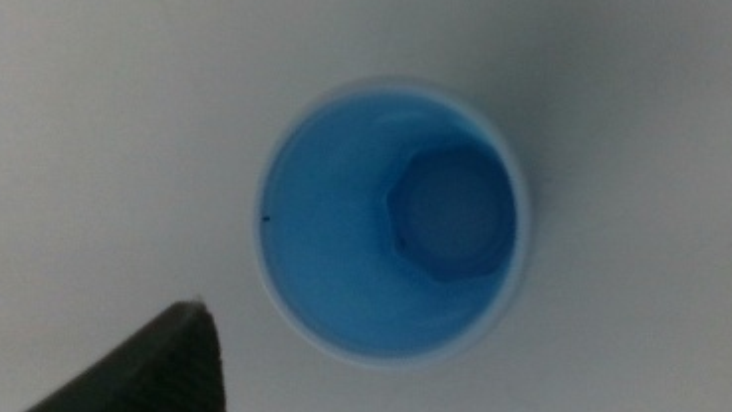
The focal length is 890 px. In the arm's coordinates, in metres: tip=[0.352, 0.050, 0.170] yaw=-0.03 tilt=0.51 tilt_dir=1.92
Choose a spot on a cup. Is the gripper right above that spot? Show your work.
Cup: pixel (393, 195)
Going straight down, the gripper lands at: (570, 305)
Error right in the image ≈ -0.057 m
Error up in the image ≈ 0.035 m
Image right, in the arm's axes = (cos(yaw), sin(yaw)) = (cos(-0.03), sin(-0.03)) = (1.000, -0.030)
Image up, in the arm's axes = (-sin(yaw), cos(yaw)) = (0.030, 1.000)
Move = error right × image right + error up × image up = -0.057 × (1.000, -0.030) + 0.035 × (0.030, 1.000) = (-0.056, 0.037) m
New position = tip + move = (0.352, 0.050) + (-0.056, 0.037) = (0.296, 0.087) m
Distance to move = √((-0.056)² + 0.037²) = 0.067 m
Lined up (within 0.02 m)? 0.067 ≥ 0.02, so no
